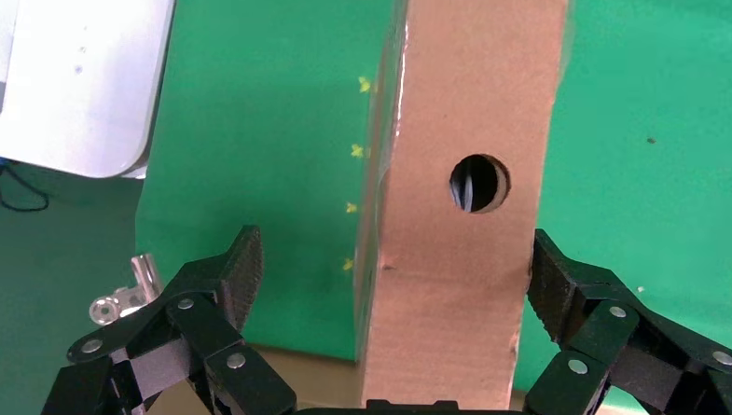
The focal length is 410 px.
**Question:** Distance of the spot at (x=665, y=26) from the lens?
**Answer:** ~0.36 metres

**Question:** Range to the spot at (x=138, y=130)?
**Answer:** ~0.42 metres

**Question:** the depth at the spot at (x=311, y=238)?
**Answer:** ~0.38 metres

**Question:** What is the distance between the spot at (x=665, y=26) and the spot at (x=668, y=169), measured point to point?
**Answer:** ~0.13 metres

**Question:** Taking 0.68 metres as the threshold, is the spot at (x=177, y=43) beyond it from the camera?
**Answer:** no

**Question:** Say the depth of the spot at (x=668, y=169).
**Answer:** ~0.37 metres

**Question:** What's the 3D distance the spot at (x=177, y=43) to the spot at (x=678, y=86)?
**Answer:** ~0.46 metres

